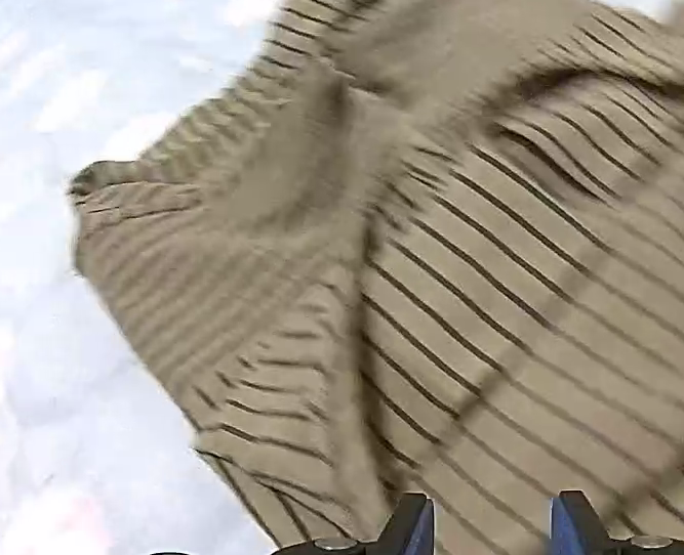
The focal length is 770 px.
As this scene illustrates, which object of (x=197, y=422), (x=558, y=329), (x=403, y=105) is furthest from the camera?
(x=403, y=105)

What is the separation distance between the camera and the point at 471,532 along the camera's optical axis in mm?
233

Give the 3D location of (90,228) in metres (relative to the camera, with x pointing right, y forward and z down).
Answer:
(-0.144, 0.420, -0.029)

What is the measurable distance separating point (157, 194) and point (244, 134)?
0.060m

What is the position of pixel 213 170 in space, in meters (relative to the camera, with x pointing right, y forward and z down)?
(-0.072, 0.420, -0.059)

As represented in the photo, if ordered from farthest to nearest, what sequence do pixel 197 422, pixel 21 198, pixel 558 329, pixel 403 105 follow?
pixel 21 198, pixel 403 105, pixel 197 422, pixel 558 329

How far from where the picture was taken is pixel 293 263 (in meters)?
0.344

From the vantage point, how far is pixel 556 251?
27.6 cm

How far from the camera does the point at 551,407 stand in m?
0.244

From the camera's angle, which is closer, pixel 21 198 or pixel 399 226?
pixel 399 226

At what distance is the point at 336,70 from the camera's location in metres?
0.420

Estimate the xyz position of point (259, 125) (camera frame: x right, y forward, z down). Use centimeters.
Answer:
(-4.8, 42.5, -8.5)

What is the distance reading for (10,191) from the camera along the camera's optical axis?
54.1cm

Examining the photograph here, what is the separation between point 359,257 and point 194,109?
0.746 ft

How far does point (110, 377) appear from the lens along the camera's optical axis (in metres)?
0.365

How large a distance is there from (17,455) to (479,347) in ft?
0.799

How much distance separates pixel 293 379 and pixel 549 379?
3.83 inches

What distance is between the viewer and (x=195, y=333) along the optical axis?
34.7 cm

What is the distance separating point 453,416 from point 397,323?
42mm

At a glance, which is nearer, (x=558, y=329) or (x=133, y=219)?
(x=558, y=329)

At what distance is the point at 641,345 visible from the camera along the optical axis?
0.248 metres

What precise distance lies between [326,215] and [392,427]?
0.124m

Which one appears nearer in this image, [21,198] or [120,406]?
[120,406]
